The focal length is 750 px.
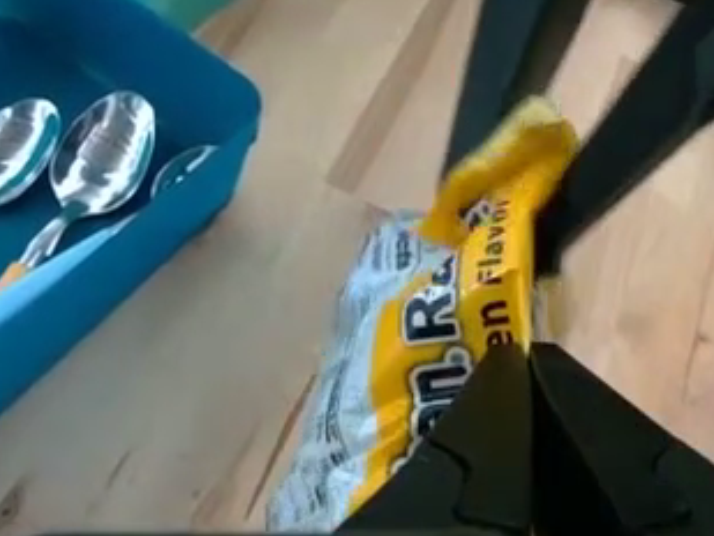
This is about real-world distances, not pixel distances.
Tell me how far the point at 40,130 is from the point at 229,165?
90mm

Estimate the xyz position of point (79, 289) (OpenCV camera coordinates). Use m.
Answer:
(-0.105, 0.008, 0.303)

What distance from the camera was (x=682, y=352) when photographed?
385mm

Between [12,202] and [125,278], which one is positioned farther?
[12,202]

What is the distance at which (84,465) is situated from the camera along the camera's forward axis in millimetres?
318

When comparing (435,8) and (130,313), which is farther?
(435,8)

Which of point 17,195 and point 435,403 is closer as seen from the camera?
point 435,403

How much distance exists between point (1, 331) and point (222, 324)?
0.099 metres

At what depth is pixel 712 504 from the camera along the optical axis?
0.059 metres

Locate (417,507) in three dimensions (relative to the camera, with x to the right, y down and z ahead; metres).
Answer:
(0.005, 0.020, 0.062)

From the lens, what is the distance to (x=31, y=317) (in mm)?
286

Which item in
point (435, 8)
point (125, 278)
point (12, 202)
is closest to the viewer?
point (125, 278)

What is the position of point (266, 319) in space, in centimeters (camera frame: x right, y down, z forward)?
(-4.1, 2.4, 35.8)

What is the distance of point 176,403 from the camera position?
33.5 centimetres

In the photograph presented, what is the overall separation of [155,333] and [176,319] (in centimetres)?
1.1

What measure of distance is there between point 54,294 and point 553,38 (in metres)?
0.218

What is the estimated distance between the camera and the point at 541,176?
4.75 inches

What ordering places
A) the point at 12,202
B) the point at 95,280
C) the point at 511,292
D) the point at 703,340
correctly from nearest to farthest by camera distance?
the point at 511,292 < the point at 95,280 < the point at 12,202 < the point at 703,340

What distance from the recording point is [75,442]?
12.65 inches

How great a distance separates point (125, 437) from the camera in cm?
32.5

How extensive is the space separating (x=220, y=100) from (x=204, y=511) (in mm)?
178

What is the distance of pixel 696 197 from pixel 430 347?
0.386 m

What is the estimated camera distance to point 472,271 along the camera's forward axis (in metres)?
0.107
